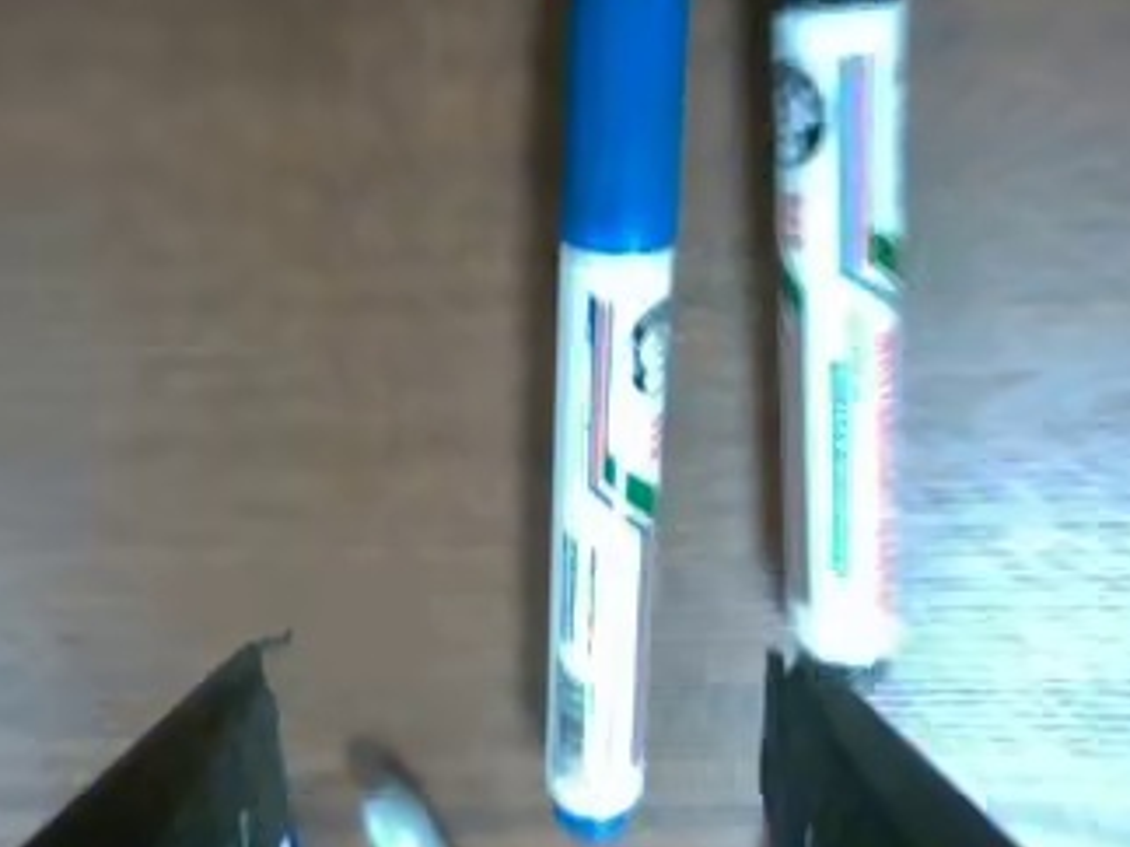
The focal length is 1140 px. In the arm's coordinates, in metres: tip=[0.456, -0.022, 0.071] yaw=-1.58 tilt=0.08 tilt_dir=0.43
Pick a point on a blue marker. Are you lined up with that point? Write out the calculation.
Blue marker: pixel (610, 379)
Where the gripper would land: (546, 388)
Gap right in the picture: about 0.008 m
Gap up in the picture: about 0.003 m
Picture right, in the arm's axes = (cos(yaw), sin(yaw)) = (cos(-1.58), sin(-1.58)) = (-0.009, -1.000)
Picture up, in the arm's axes = (-sin(yaw), cos(yaw)) = (1.000, -0.009)
Move = gap right * picture right + gap up * picture up = 0.008 * (-0.009, -1.000) + 0.003 * (1.000, -0.009) = (0.003, -0.008) m
Goal = tip + move = (0.456, -0.022) + (0.003, -0.008) = (0.459, -0.030) m
Distance to move = sqrt(0.003^2 + (-0.008)^2) = 0.009 m
Lined up (within 0.02 m)? 0.009 < 0.02, so yes
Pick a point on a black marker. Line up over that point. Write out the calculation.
Black marker: pixel (837, 271)
Where the gripper would land: (546, 388)
Gap right in the picture: about 0.037 m
Gap up in the picture: about 0.019 m
Picture right, in the arm's axes = (cos(yaw), sin(yaw)) = (cos(-1.58), sin(-1.58)) = (-0.009, -1.000)
Picture up, in the arm's axes = (-sin(yaw), cos(yaw)) = (1.000, -0.009)
Move = gap right * picture right + gap up * picture up = 0.037 * (-0.009, -1.000) + 0.019 * (1.000, -0.009) = (0.019, -0.037) m
Goal = tip + move = (0.456, -0.022) + (0.019, -0.037) = (0.475, -0.059) m
Distance to move = sqrt(0.019^2 + (-0.037)^2) = 0.042 m
Lined up before moving (within 0.02 m)? 0.042 >= 0.02, so no
